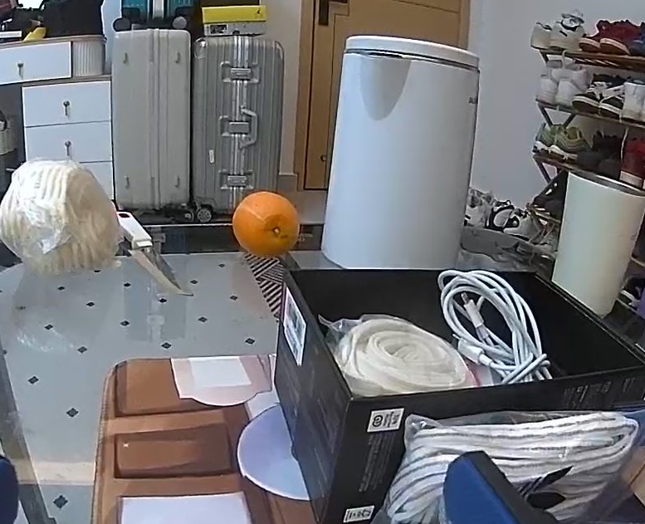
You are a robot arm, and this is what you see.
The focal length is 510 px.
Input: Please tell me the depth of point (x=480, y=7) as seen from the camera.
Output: 241cm
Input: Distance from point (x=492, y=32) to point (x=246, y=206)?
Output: 241cm
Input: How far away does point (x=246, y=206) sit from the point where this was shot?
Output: 48cm
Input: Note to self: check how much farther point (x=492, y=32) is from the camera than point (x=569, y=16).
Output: 76cm
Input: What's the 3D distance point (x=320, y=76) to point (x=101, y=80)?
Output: 109cm
